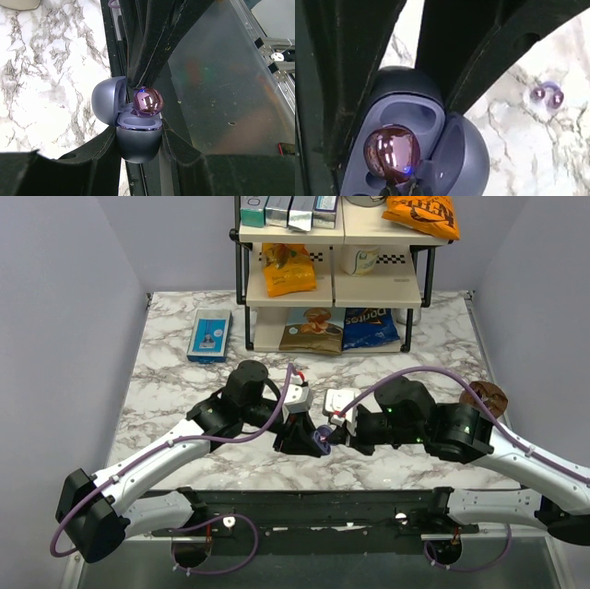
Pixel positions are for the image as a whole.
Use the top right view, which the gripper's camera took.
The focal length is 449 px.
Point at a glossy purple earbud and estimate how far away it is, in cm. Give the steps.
Location: (392, 153)
Endpoints: (367, 140), (417, 165)
Apparent span = √((417 - 367)² + (165 - 140)²) = 56 px
True span ≈ 1.8 cm
Depth = focal length × true span / apparent span = 449 × 1.8 / 56 = 14.4 cm
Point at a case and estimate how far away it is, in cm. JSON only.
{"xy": [455, 166], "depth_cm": 14.2}
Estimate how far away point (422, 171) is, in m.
0.16
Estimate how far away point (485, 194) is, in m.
0.42
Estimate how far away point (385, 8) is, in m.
0.12
